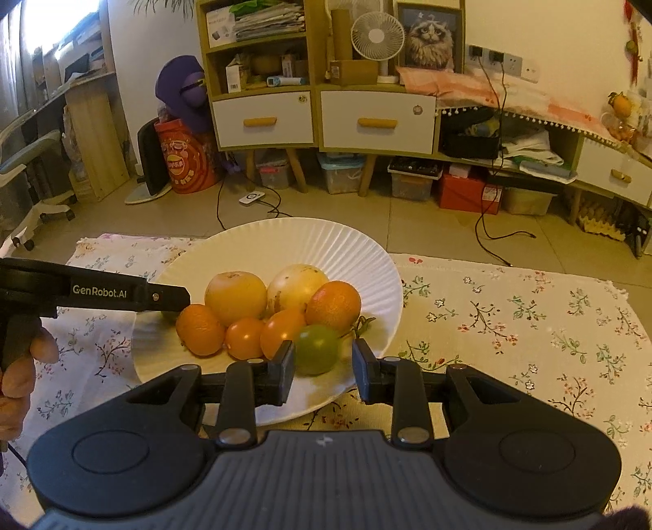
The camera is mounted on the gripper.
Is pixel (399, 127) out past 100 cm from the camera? No.
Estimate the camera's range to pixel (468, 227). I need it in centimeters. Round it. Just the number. 91
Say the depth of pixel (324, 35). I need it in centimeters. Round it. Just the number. 77
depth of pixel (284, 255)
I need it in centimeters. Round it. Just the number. 28
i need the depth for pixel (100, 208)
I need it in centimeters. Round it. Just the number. 125
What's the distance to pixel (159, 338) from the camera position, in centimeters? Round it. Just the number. 20
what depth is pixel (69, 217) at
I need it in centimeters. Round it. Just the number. 121
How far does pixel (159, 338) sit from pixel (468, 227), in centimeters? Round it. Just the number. 95
